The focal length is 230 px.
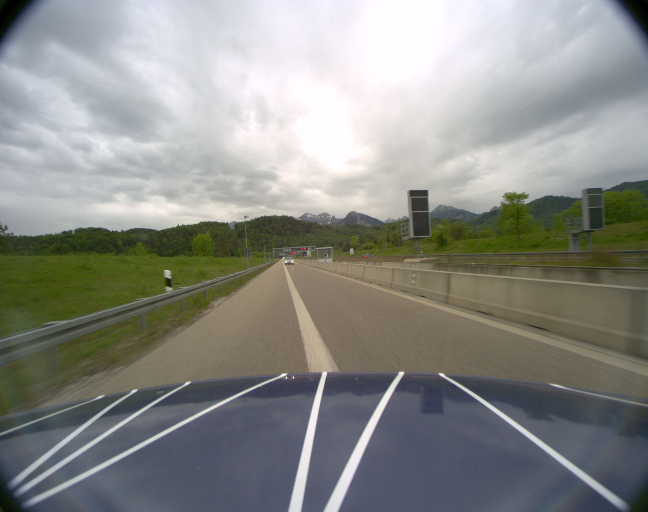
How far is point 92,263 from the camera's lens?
15.0m

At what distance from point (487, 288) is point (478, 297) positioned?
319mm

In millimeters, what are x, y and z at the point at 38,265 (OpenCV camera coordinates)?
(-15330, 369, 12185)

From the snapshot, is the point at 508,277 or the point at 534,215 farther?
the point at 534,215

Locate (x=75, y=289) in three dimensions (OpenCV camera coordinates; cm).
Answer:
(-1095, 135, 999)

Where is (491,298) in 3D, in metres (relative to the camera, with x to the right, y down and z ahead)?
(3.76, 0.89, 5.14)

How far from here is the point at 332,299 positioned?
865 centimetres

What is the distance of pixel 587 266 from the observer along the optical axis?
23.0 ft

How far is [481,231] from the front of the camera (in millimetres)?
43213

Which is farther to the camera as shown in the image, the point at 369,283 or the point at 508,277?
the point at 369,283

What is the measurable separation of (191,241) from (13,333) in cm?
5085

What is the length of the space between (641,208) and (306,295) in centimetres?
4510

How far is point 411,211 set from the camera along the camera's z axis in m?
15.1

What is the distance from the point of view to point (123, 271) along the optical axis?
1434 cm

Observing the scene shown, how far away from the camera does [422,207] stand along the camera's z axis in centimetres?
1540

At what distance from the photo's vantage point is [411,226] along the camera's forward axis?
15.4m

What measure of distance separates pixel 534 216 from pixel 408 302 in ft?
132

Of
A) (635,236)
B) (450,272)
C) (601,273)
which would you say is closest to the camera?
(601,273)

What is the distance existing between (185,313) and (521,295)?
8995 mm

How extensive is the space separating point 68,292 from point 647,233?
40.1 meters

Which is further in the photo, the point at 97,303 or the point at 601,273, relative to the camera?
the point at 97,303

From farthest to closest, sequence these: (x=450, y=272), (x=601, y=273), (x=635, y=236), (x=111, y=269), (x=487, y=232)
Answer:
(x=487, y=232) > (x=635, y=236) > (x=111, y=269) > (x=450, y=272) > (x=601, y=273)

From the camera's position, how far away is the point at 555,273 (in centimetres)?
724
